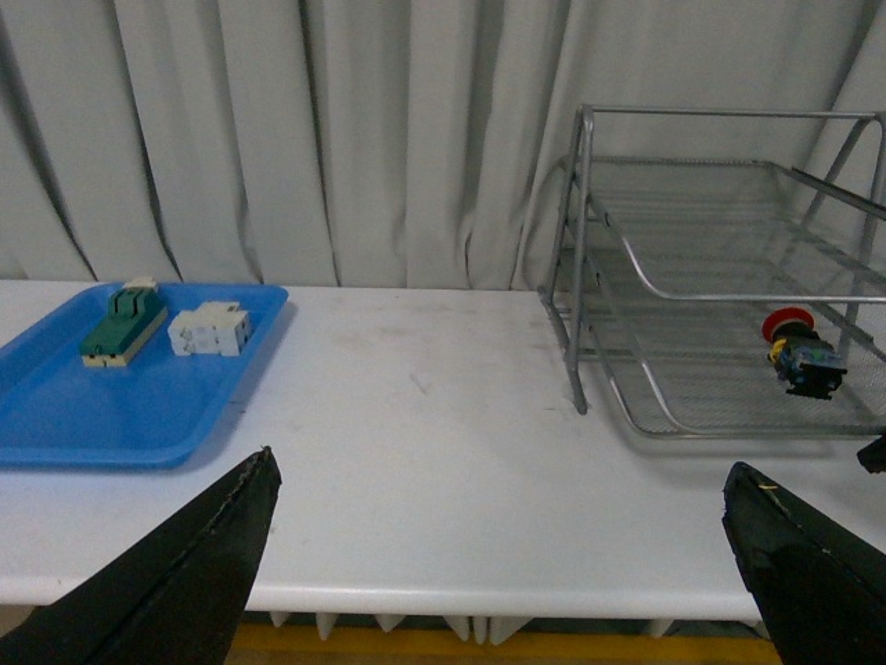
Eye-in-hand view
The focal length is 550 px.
Determine the left-right offset of the button at <802, 353> from the fingertips.
(1) 252 mm right
(2) 252 mm left
Answer: 1
Looking down the gripper's axis, how far ahead of the tips is the button at <802, 353>?
(1) 120 mm
(2) 261 mm
Answer: 2
